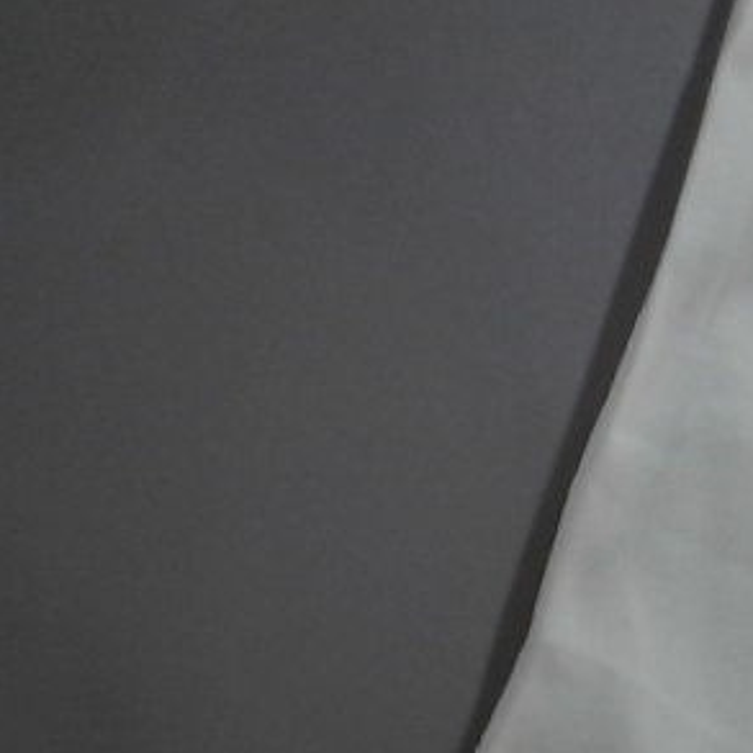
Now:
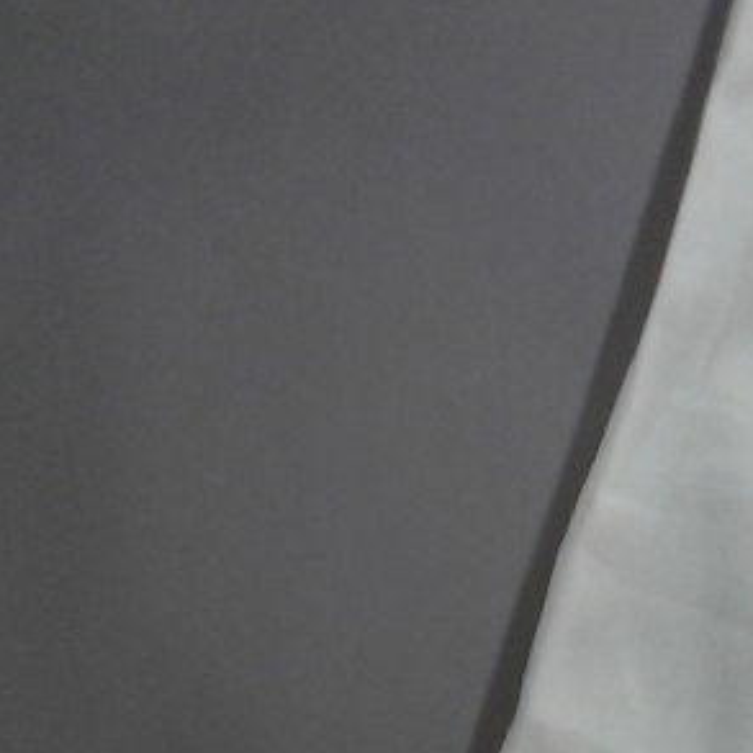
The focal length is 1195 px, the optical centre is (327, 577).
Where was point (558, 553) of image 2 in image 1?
[572, 489]
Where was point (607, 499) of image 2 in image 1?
[618, 440]
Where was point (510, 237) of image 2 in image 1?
[532, 187]
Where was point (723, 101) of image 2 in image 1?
[732, 70]
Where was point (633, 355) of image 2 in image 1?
[644, 306]
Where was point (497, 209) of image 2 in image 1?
[520, 160]
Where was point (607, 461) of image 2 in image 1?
[619, 404]
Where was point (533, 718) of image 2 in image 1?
[546, 639]
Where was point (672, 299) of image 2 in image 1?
[681, 254]
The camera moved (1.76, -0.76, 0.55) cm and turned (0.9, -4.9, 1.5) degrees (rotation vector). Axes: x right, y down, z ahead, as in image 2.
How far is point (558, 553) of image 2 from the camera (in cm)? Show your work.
In image 1: (572, 489)
Lens distortion: small
Corrected for the turn = (572, 489) rotated by (-0.9, 4.9, -1.5) degrees = (678, 498)
Disparity in x = 678 - 558 = 120 px
Pixels from centre = 678 - 327 = 351 px
Depth = (focal length · move right - pixels from centre · move ahead) / disparity = (1195 · 1.76 - 351 · 0.55) / 120 = (2103.2 - 193.05) / 120 = 1910.15 / 120 = 15.9 cm
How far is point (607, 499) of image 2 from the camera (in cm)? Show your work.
In image 1: (618, 440)
Lens distortion: small
Corrected for the turn = (618, 440) rotated by (-0.9, 4.9, -1.5) degrees = (725, 447)
Disparity in x = 725 - 607 = 118 px
Pixels from centre = 725 - 327 = 398 px
Depth = (focal length · move right - pixels from centre · move ahead) / disparity = (1195 · 1.76 - 398 · 0.55) / 118 = (2103.2 - 218.9) / 118 = 1884.3 / 118 = 16.0 cm
